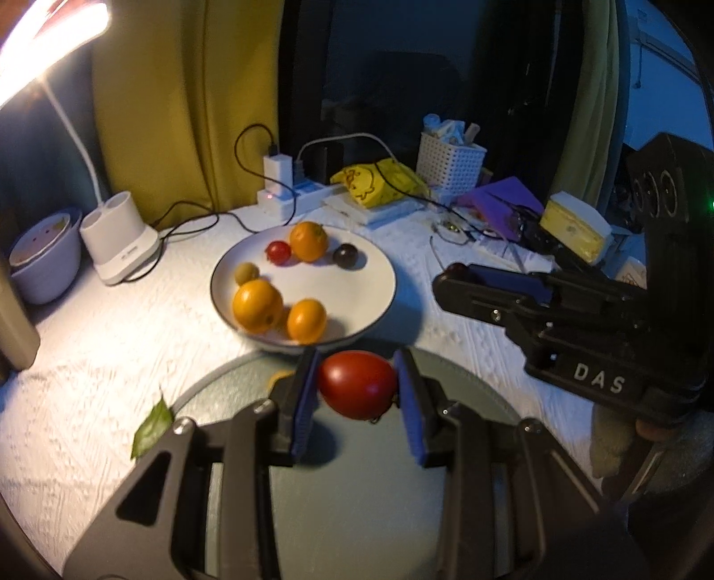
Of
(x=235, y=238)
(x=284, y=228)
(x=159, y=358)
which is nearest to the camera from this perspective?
(x=159, y=358)

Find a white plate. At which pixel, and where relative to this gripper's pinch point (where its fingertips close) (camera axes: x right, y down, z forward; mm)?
(371, 286), offset (16, -37, 146)

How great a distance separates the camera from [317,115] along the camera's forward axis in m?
0.414

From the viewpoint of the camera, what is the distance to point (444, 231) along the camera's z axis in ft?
1.302

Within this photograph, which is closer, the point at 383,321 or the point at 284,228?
the point at 383,321

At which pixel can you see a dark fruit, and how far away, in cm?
(346, 257), 28.9 cm

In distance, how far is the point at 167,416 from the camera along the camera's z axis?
0.500 ft

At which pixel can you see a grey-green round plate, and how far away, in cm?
(357, 513), 13.0 cm

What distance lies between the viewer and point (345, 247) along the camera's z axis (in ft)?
0.952

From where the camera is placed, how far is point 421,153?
46.6 centimetres

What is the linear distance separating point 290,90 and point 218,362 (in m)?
0.417

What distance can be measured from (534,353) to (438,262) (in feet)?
0.877

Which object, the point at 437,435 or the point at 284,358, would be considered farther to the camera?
the point at 284,358

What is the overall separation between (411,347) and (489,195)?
1.158 ft

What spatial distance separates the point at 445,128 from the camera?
0.398m

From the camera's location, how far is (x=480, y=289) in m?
0.122

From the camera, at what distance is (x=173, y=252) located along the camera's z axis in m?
0.302

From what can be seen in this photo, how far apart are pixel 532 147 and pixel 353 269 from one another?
905mm

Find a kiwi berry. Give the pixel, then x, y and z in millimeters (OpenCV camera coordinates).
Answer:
(246,271), at (-104, -16, 249)

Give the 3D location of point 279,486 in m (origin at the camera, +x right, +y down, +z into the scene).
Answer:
(-0.050, 0.128, 0.138)

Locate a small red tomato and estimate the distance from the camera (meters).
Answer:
[279, 252], 0.282 meters

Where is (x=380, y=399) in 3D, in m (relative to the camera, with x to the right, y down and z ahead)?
(0.010, 0.043, 0.100)

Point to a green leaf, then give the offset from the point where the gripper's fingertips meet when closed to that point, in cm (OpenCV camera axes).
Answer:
(152, 428), offset (-15.3, 7.2, 1.3)
